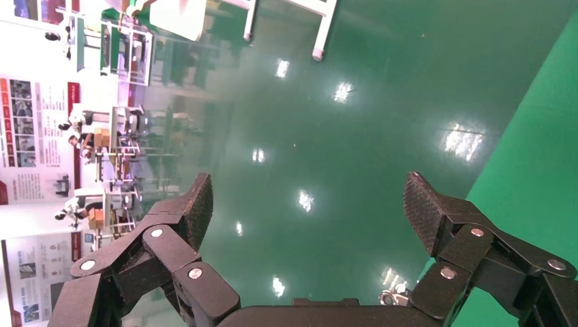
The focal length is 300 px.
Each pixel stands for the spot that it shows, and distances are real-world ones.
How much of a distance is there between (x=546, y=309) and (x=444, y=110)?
1.027 feet

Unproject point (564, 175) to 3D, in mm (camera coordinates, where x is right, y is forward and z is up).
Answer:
(248, 266, -7)

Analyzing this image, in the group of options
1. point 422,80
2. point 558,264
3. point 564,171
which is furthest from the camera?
point 422,80

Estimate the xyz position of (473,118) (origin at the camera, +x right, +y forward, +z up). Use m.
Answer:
(0.205, 0.329, 0.055)

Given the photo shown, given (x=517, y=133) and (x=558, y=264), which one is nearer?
(x=558, y=264)

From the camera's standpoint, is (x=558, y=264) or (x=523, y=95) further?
(x=523, y=95)

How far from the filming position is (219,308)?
75mm

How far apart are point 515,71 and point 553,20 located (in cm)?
4.8

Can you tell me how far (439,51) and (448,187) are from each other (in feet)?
0.544

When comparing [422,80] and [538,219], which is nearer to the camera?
[538,219]

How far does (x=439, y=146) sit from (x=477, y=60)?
102 millimetres

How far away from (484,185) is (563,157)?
0.071 meters

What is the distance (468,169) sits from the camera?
1.094 feet

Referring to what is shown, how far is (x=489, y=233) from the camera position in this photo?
4.09 inches

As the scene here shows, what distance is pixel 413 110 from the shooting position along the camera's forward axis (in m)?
0.388

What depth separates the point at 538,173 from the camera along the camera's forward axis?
28.1 centimetres

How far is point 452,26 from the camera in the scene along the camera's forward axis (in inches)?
13.63

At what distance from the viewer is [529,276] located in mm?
92

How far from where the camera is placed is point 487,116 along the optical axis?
12.48 inches

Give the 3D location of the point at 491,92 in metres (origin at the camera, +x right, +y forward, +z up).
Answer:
(0.215, 0.314, 0.080)

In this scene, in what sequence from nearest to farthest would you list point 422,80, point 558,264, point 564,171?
1. point 558,264
2. point 564,171
3. point 422,80

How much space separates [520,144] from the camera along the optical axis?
0.963 ft

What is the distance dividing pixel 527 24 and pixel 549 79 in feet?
0.197
